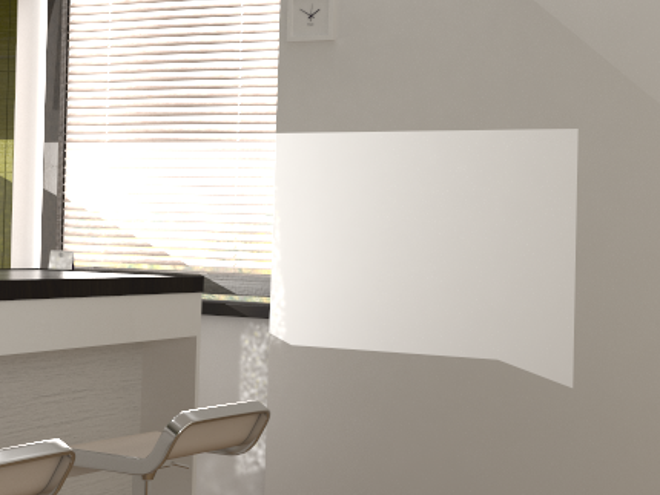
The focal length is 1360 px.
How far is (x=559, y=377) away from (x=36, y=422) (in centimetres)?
169

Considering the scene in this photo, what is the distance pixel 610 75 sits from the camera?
440cm

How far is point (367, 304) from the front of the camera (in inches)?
187

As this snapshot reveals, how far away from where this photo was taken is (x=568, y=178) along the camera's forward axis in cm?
445

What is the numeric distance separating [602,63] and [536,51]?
0.22 m

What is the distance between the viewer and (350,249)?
477 cm

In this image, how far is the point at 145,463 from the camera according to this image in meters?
3.13

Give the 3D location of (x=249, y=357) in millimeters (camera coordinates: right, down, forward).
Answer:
(-301, 412, 5056)

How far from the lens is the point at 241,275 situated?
525 cm

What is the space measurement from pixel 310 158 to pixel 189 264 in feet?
2.71

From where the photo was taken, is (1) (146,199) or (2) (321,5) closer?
(2) (321,5)

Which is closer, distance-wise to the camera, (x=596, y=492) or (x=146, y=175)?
(x=596, y=492)

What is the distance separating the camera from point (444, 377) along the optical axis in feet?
15.2

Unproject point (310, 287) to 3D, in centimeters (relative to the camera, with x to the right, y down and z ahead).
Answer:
(-7, 14, 483)

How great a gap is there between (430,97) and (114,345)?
53.5 inches

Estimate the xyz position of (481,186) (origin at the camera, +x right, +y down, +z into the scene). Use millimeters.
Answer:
(504, -204, 4573)

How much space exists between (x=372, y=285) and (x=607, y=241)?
0.83 meters

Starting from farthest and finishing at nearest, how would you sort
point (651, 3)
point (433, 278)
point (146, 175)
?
1. point (146, 175)
2. point (433, 278)
3. point (651, 3)

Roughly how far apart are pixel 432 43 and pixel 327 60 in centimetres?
39

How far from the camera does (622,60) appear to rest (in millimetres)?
4386

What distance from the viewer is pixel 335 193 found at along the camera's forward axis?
479 centimetres

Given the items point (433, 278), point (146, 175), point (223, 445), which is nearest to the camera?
point (223, 445)

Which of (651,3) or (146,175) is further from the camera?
(146,175)
